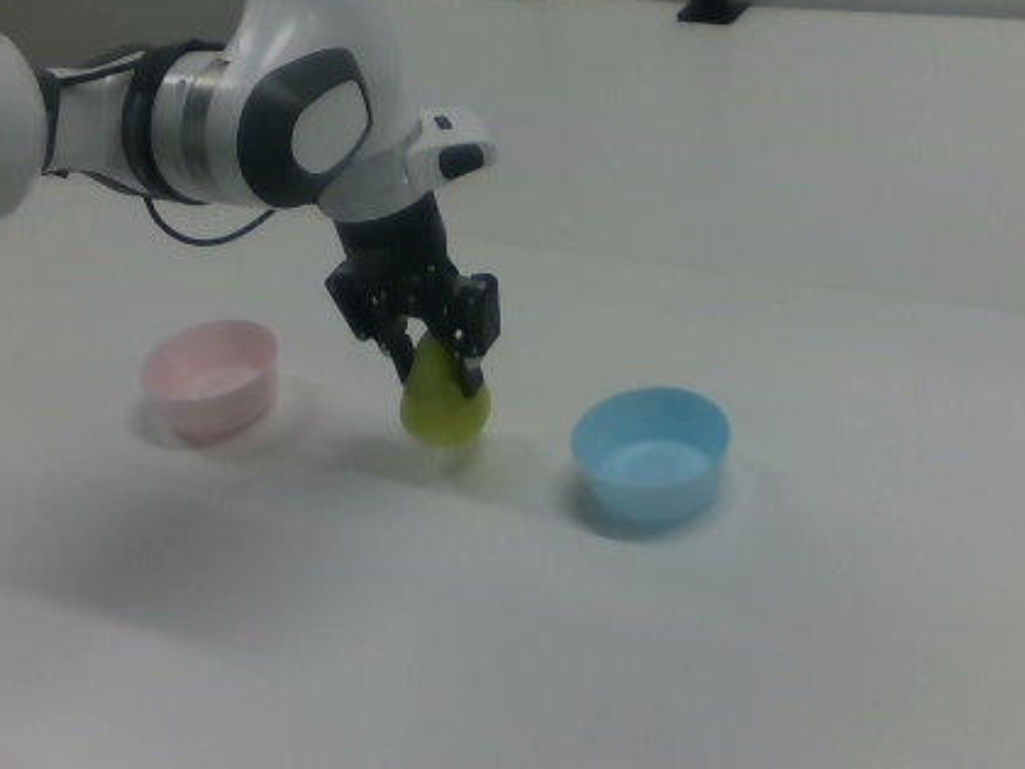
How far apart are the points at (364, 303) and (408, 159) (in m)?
0.17
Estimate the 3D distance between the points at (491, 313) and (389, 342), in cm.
9.6
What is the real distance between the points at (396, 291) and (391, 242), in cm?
6.6
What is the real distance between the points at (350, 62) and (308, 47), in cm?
3.0
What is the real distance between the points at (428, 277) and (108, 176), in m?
0.24
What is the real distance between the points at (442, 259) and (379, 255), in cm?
5.1
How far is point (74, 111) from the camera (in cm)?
90.6
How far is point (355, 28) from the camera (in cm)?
94.2
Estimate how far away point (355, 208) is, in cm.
100.6
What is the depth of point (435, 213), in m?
1.05
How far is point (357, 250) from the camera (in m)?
1.04
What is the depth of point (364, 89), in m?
0.96
